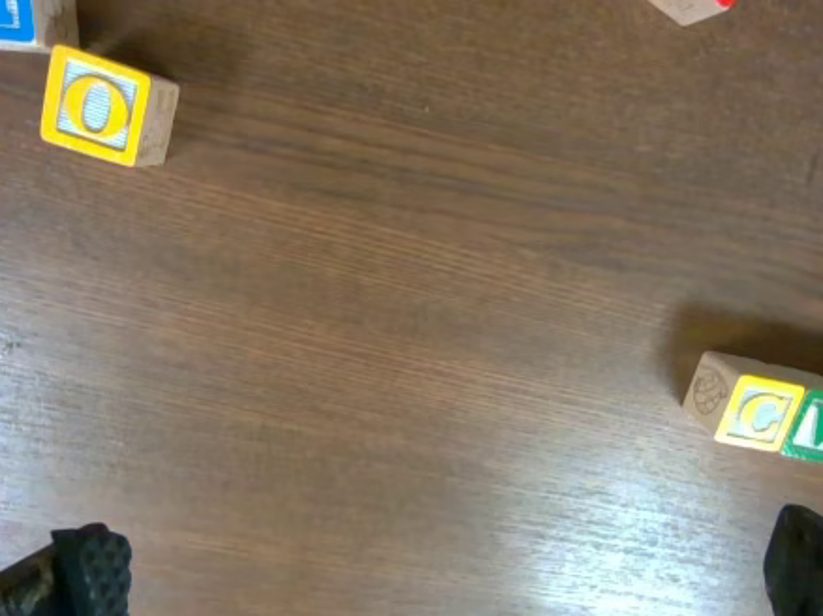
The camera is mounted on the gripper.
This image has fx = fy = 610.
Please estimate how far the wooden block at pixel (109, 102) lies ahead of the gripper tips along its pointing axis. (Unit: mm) 138 millimetres.
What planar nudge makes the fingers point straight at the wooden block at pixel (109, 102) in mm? Left by 102 millimetres, up by 55 millimetres.
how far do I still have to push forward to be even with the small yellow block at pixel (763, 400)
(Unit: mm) 139 millimetres.
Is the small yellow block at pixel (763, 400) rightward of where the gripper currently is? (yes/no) Yes.
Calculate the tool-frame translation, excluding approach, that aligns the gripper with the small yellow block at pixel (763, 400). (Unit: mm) Right by 135 millimetres, down by 58 millimetres.
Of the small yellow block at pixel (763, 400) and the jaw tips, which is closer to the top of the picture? The small yellow block at pixel (763, 400).
